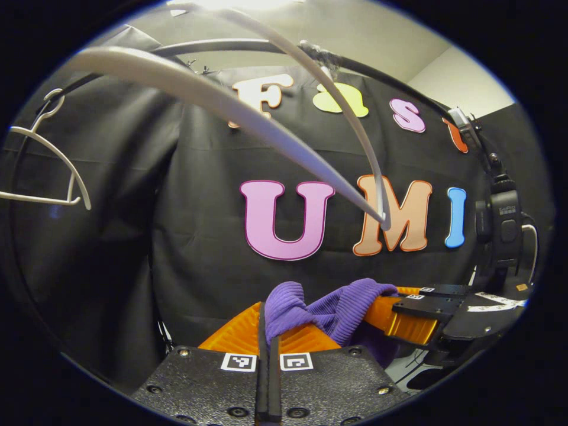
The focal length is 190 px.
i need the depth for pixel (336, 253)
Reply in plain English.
From where the picture was taken, pixel (336, 253) is about 59.6 cm away.

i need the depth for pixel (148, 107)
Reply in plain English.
From where the picture was taken, pixel (148, 107) is about 44.1 cm away.

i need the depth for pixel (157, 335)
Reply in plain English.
From where the picture was taken, pixel (157, 335) is about 45.1 cm away.

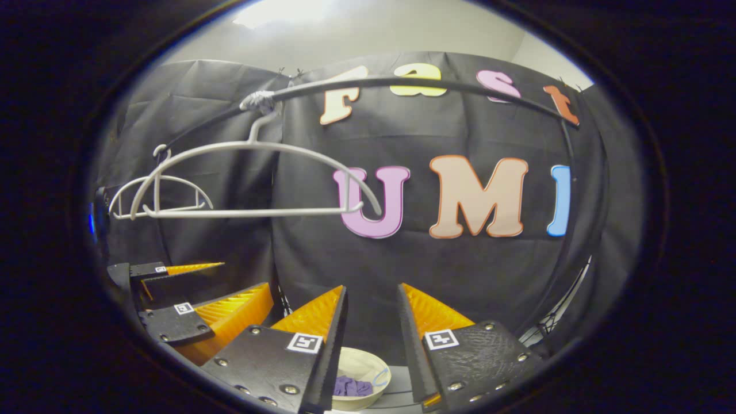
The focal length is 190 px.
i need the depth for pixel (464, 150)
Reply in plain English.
From where the picture was taken, pixel (464, 150) is about 51.0 cm away.

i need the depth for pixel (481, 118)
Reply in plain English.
From where the picture was taken, pixel (481, 118) is about 48.5 cm away.

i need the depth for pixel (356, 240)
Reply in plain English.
From where the picture was taken, pixel (356, 240) is about 66.2 cm away.

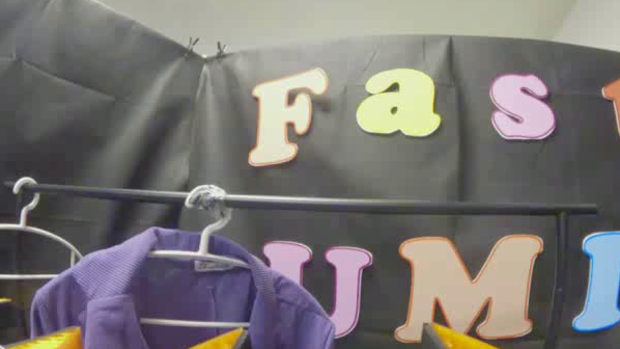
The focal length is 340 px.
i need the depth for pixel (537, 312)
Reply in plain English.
From where the picture was taken, pixel (537, 312) is about 57.3 cm away.

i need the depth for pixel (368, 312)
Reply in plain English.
From where the picture was taken, pixel (368, 312) is about 72.8 cm away.

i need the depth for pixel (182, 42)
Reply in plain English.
From where the picture was taken, pixel (182, 42) is about 128.9 cm away.

